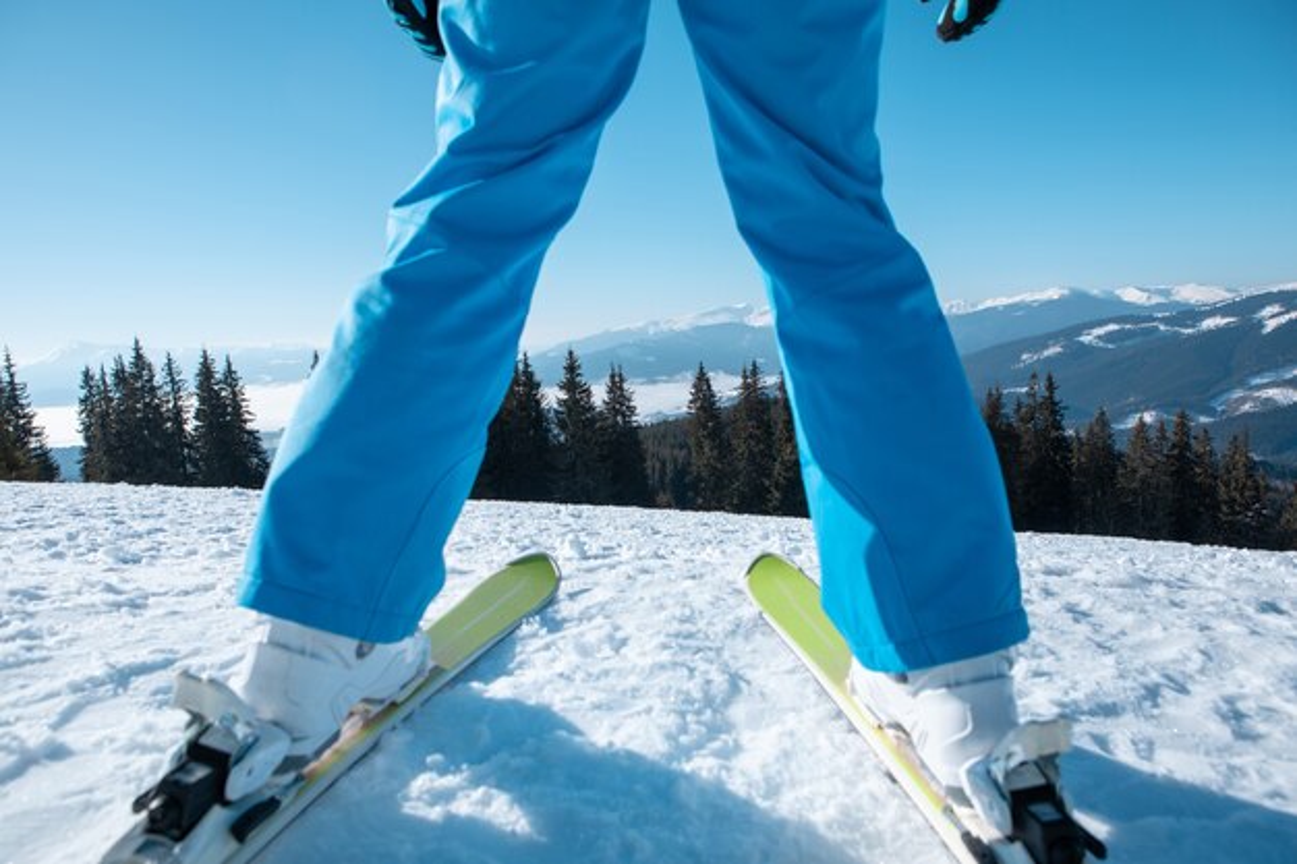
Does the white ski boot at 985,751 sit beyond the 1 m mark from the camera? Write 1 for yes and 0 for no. 0
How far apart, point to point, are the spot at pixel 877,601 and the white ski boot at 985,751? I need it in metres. Best guess: 0.165 m.
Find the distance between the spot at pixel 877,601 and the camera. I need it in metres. I'd say 0.786 m.
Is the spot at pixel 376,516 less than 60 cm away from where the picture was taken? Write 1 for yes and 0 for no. 0
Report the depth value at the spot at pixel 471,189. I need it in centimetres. Approximately 78.6 cm.
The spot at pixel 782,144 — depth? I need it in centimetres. Roughly 78.9 cm.
